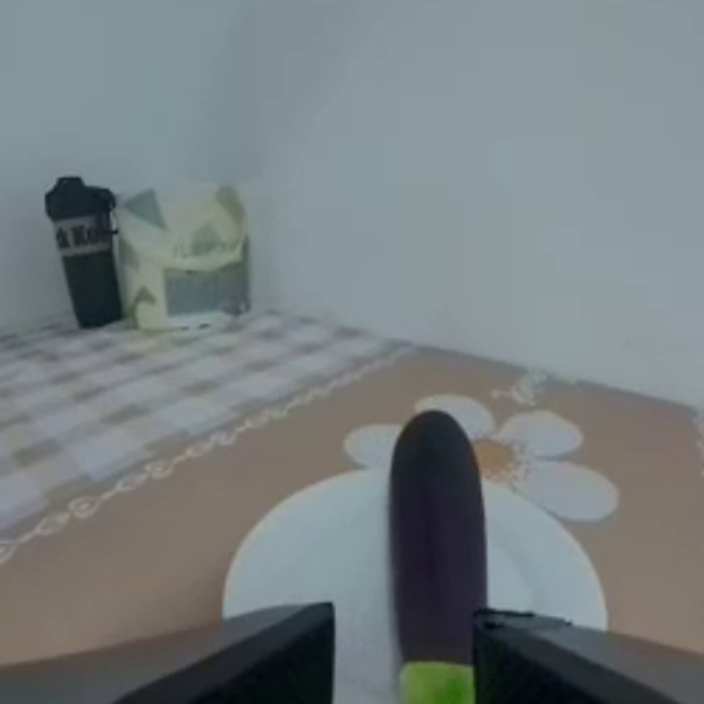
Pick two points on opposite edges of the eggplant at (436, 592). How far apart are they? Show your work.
True span ≈ 3.3 cm
Endpoints: (392, 592), (485, 592)
Span in pixels = 485 − 392 = 93 px
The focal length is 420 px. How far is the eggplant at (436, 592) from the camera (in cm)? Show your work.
Depth = focal length × true span ÷ span in pixels = 420 × 3.3 ÷ 93 = 14.9 cm
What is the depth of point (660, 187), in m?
0.347
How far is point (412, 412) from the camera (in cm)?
33.7
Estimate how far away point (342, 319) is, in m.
0.584
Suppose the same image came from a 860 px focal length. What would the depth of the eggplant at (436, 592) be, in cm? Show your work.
Depth = focal length × true span ÷ span in pixels = 860 × 3.3 ÷ 93 = 30.5 cm
